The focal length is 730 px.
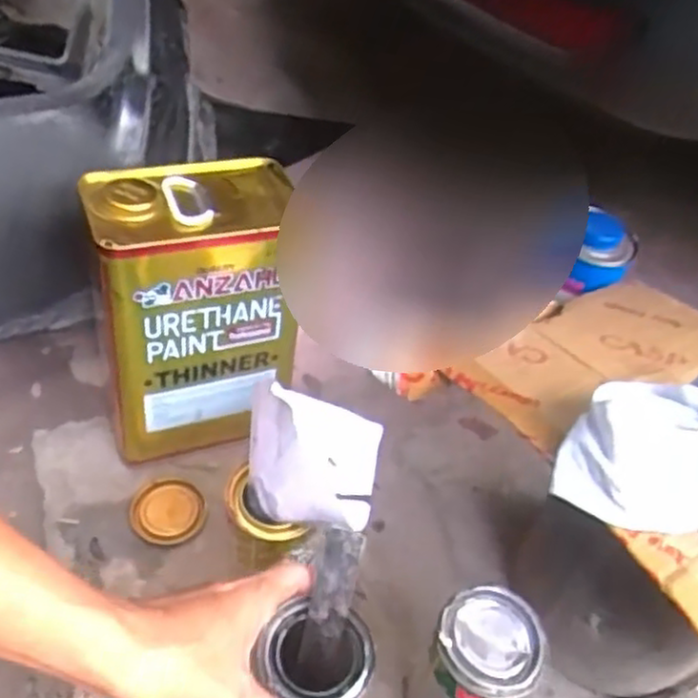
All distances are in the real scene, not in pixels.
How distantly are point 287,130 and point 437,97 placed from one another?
0.656ft

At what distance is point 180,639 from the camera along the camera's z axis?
1.235 ft

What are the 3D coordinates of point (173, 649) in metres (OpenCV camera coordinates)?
(-0.090, 0.154, 0.374)

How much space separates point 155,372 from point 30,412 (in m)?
0.20

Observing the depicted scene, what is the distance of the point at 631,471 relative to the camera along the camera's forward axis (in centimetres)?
44.5

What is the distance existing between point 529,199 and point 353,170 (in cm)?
27.8

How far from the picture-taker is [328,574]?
0.46 m

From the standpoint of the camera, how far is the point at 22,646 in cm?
33.8

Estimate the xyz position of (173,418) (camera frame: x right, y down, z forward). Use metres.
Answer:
(-0.157, 0.062, 0.651)

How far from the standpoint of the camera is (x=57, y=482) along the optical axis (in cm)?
66.4

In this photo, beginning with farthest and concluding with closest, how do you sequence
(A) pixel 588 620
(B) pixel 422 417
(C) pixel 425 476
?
(B) pixel 422 417 > (C) pixel 425 476 > (A) pixel 588 620

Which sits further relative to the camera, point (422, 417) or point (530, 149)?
point (530, 149)

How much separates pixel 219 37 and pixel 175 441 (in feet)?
2.75

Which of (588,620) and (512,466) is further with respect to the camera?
(512,466)

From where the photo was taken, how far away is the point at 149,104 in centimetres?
68.9

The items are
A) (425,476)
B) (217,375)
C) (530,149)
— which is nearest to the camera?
(217,375)

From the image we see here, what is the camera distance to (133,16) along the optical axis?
0.70 meters

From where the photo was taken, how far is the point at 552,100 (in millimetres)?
819

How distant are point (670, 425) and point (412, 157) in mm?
719

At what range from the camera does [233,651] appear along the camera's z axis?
39.9 cm

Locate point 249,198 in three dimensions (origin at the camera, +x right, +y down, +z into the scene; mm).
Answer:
(-80, -121, 590)

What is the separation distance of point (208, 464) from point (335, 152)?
2.075ft

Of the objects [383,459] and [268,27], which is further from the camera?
[268,27]
